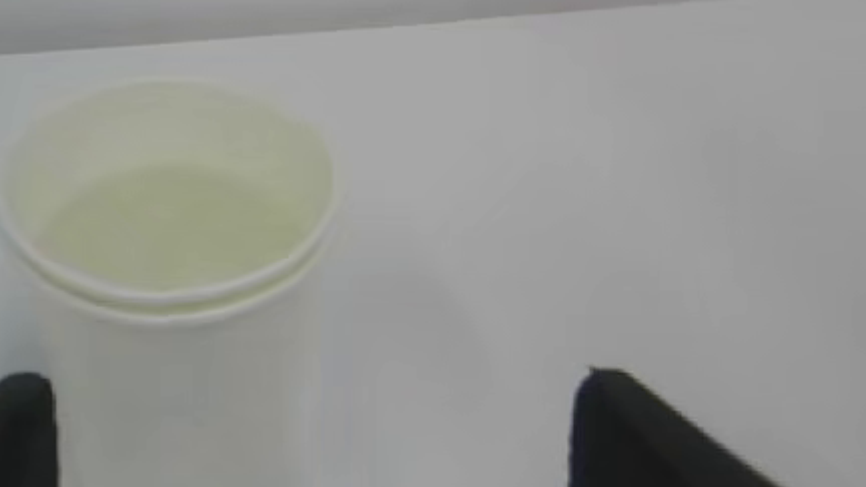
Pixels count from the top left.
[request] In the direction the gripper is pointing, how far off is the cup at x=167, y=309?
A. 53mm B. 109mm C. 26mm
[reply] A
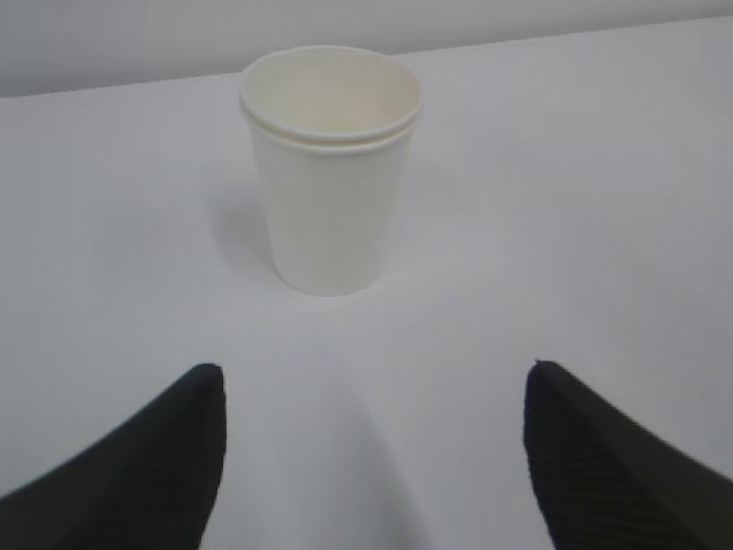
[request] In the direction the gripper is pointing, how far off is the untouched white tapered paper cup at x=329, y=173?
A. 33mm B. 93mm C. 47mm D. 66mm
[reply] B
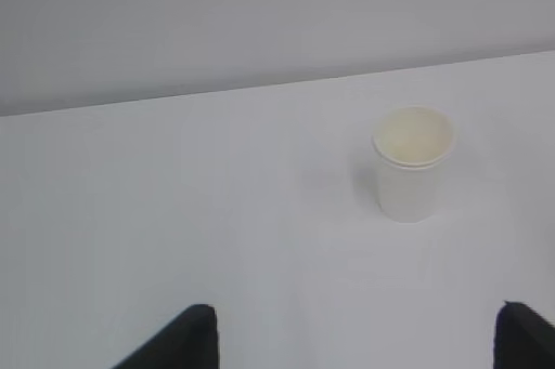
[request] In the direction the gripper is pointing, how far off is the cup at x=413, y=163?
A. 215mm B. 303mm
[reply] B
